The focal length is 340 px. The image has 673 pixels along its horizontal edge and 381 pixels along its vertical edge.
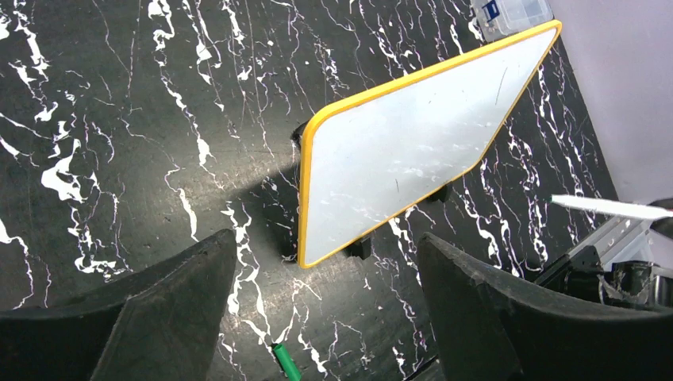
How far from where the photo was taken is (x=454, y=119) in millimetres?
327

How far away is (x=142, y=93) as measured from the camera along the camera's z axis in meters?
0.340

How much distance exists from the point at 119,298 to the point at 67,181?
30.0cm

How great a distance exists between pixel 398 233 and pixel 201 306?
36.5 cm

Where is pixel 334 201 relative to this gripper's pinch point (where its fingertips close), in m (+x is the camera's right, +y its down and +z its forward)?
(0.006, -0.011, 0.146)

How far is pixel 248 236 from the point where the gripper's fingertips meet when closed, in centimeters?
23.6

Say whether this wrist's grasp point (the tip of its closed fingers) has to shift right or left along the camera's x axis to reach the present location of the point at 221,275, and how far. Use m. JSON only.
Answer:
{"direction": "left", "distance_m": 0.039}

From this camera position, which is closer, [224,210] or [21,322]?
[21,322]

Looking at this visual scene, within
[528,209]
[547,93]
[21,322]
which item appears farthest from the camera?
[547,93]

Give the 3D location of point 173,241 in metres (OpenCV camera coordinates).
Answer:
(-0.154, 0.047, 0.336)

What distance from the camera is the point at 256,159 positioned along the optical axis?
382mm

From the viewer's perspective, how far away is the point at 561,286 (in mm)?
564

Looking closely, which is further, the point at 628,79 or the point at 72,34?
the point at 628,79

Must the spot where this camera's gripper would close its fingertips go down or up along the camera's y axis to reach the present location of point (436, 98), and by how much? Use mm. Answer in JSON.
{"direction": "up", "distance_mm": 95}

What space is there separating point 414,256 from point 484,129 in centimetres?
18.2

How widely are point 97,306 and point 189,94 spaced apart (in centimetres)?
33.5

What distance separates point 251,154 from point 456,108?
21.6 centimetres

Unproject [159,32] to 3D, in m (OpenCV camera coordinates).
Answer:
(-0.178, -0.168, 0.355)

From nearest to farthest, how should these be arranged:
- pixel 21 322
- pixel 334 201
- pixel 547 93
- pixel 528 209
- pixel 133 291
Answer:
pixel 21 322
pixel 133 291
pixel 334 201
pixel 528 209
pixel 547 93

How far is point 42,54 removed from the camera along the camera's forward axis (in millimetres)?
309

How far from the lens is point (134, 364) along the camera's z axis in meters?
0.072

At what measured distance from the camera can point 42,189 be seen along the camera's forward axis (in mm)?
297

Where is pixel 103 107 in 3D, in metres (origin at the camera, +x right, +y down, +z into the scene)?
(-0.217, -0.083, 0.324)

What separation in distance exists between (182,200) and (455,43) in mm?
469

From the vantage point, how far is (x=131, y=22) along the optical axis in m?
0.344

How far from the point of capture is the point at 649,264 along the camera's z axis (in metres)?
0.468

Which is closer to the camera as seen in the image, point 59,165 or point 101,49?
point 59,165
